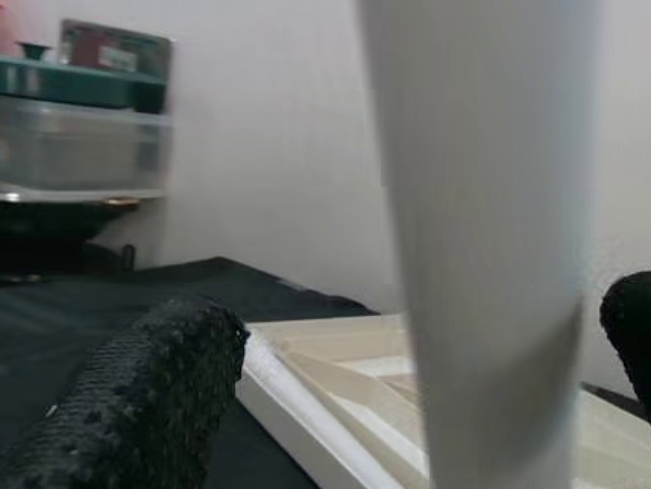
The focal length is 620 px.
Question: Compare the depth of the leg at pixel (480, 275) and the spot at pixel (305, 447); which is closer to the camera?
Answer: The leg at pixel (480, 275)

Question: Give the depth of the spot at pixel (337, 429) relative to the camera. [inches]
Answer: Approx. 20.7 inches

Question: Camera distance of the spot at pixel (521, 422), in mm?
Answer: Approx. 98 millimeters

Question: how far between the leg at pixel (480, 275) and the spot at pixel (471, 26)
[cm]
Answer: Approx. 3.5 centimeters

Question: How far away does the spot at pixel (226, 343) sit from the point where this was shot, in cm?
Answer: Approx. 9.7 centimeters

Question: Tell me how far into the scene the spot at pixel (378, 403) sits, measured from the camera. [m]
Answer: Approx. 0.632 meters

